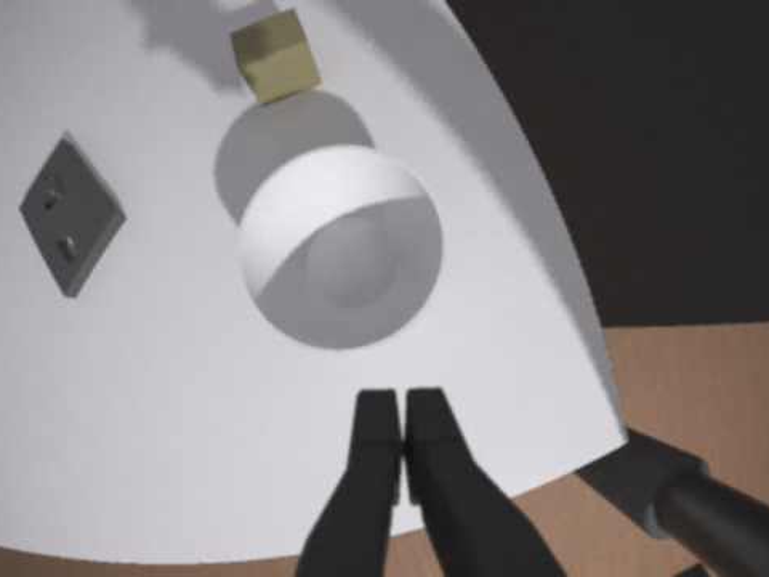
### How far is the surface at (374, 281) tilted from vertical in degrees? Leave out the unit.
90

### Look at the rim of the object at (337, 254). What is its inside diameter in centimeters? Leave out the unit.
13.0

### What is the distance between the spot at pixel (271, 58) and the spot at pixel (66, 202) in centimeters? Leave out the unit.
27.5

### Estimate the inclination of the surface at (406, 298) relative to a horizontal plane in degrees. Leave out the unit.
64

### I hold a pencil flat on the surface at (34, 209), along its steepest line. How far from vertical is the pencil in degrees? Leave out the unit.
90

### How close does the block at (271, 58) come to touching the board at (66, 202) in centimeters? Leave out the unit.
17.5

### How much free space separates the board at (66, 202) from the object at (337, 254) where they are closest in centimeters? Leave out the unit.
17.5

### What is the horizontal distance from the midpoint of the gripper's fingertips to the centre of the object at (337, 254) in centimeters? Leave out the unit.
8.9

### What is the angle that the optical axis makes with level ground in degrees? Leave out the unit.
84

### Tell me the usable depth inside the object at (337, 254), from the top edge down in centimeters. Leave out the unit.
6.6

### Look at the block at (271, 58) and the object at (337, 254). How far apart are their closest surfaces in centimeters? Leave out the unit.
10.5

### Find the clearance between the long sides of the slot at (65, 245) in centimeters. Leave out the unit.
2.0

